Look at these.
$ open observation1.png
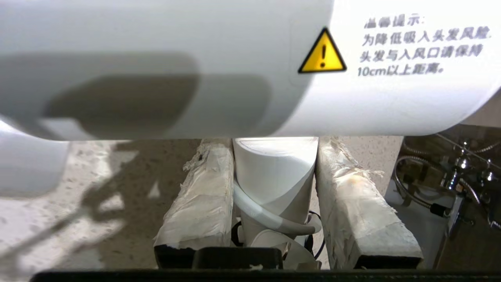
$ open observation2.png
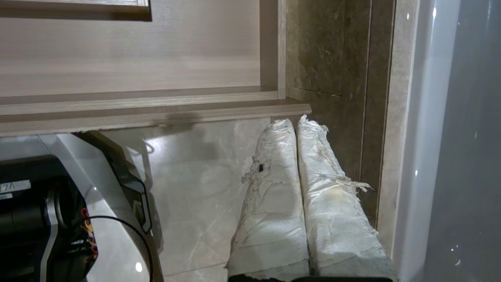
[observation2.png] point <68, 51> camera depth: 21.6 in
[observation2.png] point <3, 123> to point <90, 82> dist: 6.0 in
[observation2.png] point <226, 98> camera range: 24.1 in
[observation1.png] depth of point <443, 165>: 21.1 in
